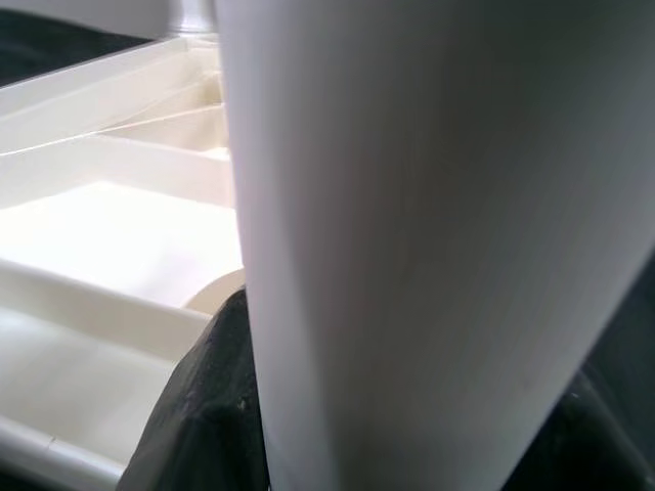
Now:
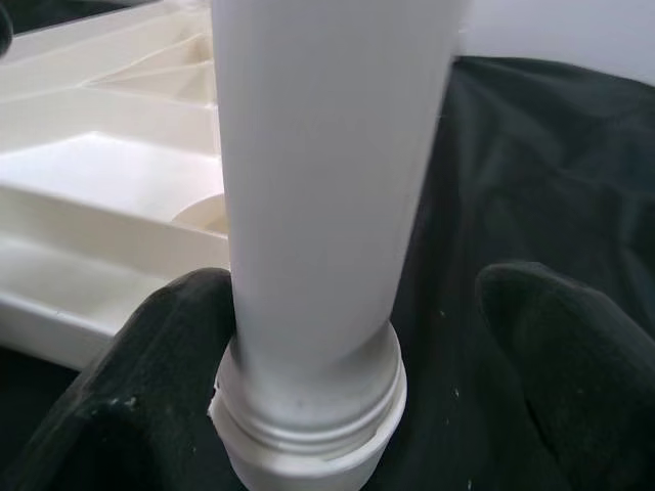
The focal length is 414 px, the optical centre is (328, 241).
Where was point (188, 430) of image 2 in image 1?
on the gripper
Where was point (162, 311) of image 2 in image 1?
on the gripper
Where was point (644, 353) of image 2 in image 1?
on the gripper
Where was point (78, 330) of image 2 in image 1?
[68, 468]
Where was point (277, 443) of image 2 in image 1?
out of view
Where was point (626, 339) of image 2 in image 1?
on the gripper
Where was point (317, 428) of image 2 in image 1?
out of view
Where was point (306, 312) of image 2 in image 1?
out of view
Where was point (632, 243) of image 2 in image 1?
out of view
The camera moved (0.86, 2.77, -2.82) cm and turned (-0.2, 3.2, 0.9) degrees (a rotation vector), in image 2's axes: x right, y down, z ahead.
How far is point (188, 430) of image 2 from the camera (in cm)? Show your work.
In image 1: it moves with the camera, so can't triangulate
Depth ~ 6.2 cm
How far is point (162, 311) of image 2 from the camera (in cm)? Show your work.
In image 1: it moves with the camera, so can't triangulate
Depth ~ 6.9 cm
